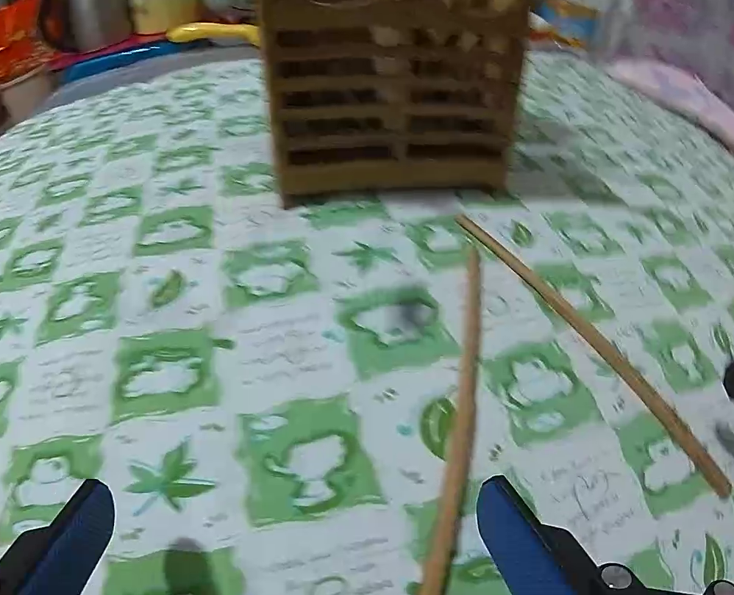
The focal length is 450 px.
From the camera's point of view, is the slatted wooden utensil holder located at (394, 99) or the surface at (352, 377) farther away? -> The slatted wooden utensil holder located at (394, 99)
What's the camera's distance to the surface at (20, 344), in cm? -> 16.6 centimetres
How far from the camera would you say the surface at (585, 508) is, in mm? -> 132 millimetres
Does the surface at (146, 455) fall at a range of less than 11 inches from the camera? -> Yes
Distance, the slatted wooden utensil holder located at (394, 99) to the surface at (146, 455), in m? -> 0.205 metres
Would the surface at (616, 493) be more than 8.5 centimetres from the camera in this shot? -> Yes
